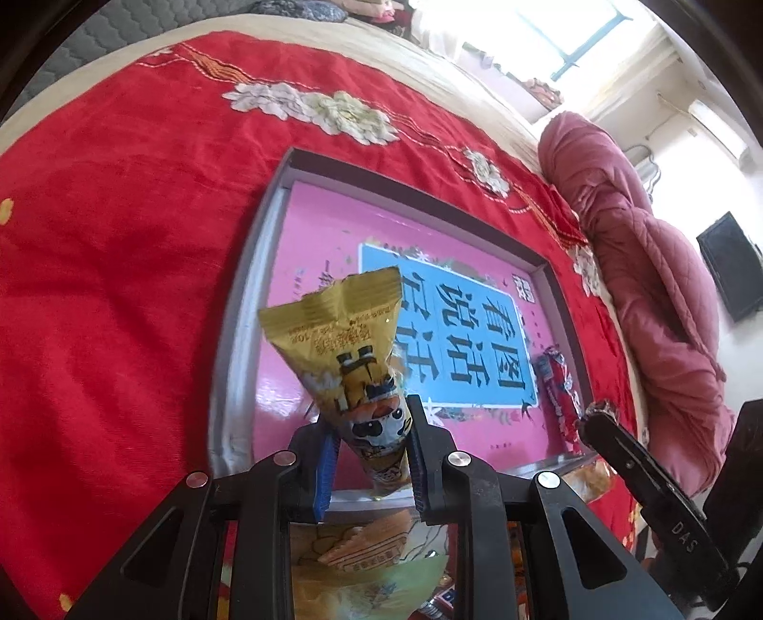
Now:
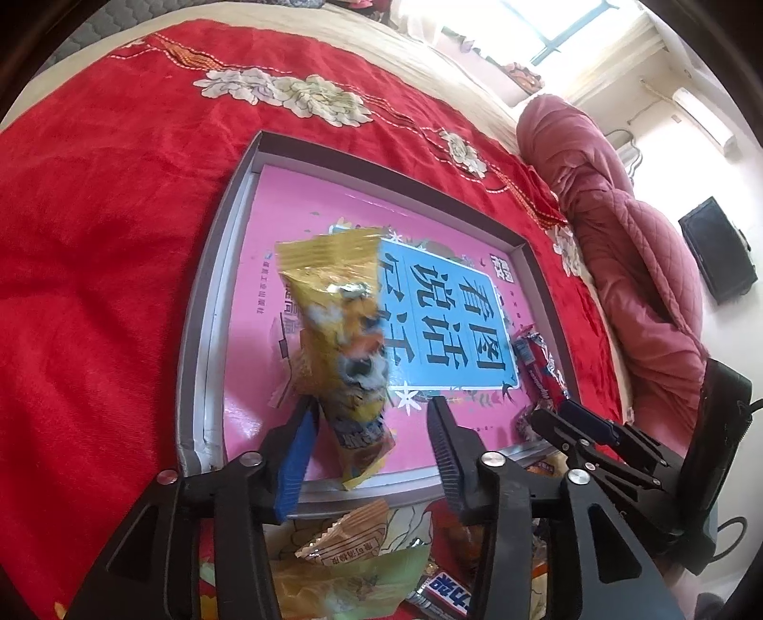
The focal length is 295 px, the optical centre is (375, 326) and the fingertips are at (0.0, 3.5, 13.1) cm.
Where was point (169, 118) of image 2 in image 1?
[201, 130]
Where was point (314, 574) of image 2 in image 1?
[334, 579]
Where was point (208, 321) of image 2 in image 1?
[240, 332]
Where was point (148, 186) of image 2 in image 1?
[182, 196]
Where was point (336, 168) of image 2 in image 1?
[365, 187]
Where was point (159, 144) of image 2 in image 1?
[191, 156]
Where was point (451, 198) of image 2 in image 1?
[476, 218]
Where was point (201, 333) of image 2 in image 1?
[234, 344]
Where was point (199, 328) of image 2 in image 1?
[232, 340]
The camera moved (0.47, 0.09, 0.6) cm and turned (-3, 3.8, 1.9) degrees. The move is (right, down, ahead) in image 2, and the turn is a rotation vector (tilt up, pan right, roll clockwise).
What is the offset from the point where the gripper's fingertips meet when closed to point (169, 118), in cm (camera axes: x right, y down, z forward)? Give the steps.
Match in image 1: (201, 130)
Lens distortion: too large to triangulate
Depth ≈ 15.1 cm
Right of the camera ≈ -17.0 cm
Down from the camera ≈ -17.2 cm
From the fingertips = (right, down, depth) − fingertips = (-17.0, -17.2, 15.1) − (0.0, 3.5, 13.1) = (-17.0, -20.7, 2.0) cm
Would the fingertips close on that exact spot? no
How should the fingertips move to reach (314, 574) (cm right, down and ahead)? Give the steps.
Match in image 1: (334, 579)
Lens distortion: too large to triangulate
Depth ≈ 8.2 cm
Right of the camera ≈ -2.4 cm
Down from the camera ≈ 9.5 cm
From the fingertips = (right, down, depth) − fingertips = (-2.4, 9.5, 8.2) − (0.0, 3.5, 13.1) = (-2.4, 6.0, -4.9) cm
Would the fingertips close on that exact spot? no
